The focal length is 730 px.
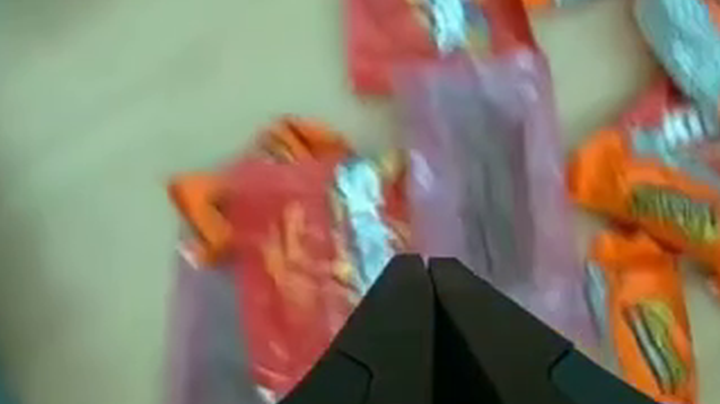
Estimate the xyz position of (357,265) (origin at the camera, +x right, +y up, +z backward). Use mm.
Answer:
(-1, -21, -254)

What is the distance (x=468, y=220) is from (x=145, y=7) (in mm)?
145

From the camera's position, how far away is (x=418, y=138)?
0.264 meters

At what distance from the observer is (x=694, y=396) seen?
0.258 metres

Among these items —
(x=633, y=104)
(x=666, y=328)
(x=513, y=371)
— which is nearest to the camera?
(x=513, y=371)

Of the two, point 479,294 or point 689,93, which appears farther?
point 689,93

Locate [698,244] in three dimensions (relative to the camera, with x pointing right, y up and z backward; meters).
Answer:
(0.117, -0.015, -0.254)

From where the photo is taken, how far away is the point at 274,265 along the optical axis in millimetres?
252

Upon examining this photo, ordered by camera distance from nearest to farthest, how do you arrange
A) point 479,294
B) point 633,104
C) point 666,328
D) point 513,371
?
point 513,371 < point 479,294 < point 666,328 < point 633,104

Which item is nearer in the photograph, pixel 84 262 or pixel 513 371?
pixel 513 371

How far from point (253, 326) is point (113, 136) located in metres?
0.089

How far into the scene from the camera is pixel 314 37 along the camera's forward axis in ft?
0.903

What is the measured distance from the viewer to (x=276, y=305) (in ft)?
0.827

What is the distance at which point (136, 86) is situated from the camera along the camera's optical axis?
0.273 meters

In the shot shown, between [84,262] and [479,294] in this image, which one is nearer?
[479,294]

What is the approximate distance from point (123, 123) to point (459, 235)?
0.431 ft

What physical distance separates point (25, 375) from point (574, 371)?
24.6 cm

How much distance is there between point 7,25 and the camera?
27.3cm

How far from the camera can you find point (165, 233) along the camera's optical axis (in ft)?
0.884

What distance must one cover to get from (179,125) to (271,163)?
0.144ft

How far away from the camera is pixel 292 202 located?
0.830ft

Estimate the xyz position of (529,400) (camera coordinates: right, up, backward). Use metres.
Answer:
(0.015, -0.017, -0.065)
